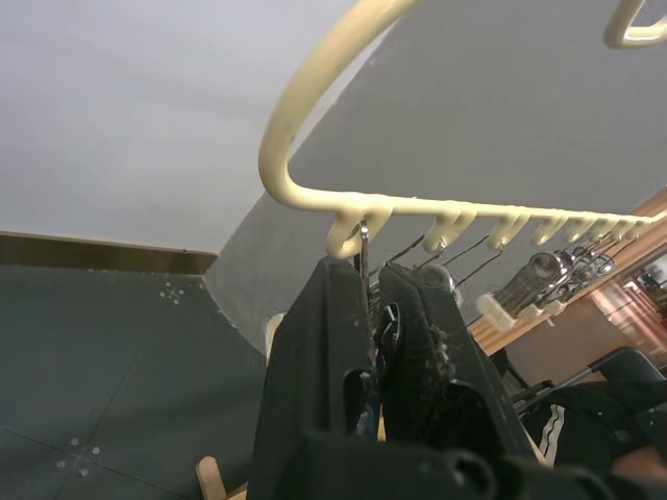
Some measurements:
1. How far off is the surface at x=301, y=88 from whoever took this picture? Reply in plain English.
Depth: 0.075 metres.
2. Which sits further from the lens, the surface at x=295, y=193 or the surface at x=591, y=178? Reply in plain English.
The surface at x=591, y=178, it's more distant.
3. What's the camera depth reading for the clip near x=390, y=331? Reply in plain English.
About 0.079 metres.
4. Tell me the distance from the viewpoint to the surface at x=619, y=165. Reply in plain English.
0.565 metres, roughly.
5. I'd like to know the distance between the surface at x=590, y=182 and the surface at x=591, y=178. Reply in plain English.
0.006 metres
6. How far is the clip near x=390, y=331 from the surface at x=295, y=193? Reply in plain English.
Around 0.034 metres, point to point.
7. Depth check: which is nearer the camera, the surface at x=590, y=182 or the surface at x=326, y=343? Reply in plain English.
That would be the surface at x=326, y=343.
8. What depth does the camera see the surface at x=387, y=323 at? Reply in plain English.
Depth: 0.080 metres.
